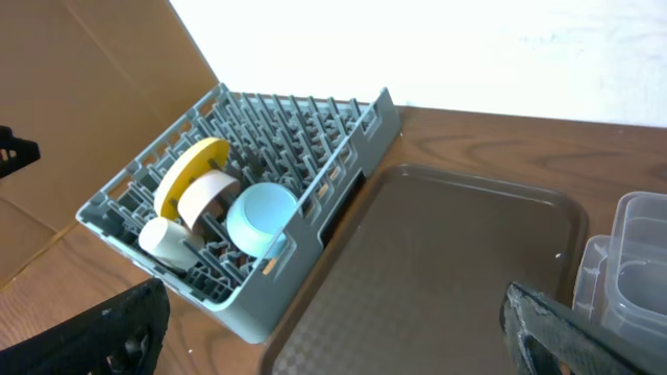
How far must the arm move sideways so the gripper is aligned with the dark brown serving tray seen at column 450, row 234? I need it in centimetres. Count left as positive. -16.8
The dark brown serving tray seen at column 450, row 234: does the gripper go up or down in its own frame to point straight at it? down
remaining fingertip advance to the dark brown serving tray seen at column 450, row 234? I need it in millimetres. 335
